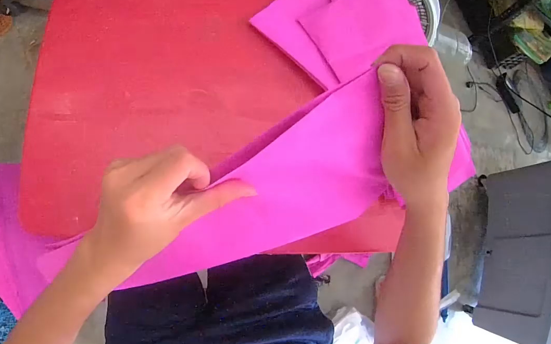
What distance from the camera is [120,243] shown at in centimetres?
21.8

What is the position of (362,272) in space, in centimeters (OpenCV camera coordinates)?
(28.2, 29.7, 93.4)

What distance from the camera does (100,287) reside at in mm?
233

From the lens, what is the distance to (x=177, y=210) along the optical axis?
0.23 metres

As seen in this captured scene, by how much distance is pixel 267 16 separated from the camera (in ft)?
1.37

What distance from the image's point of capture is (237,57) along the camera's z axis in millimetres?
405

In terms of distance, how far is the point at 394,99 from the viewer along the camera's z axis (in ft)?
0.70

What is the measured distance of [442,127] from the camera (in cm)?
19.9

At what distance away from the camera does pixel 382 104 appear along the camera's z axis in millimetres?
229

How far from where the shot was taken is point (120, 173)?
19.6 cm
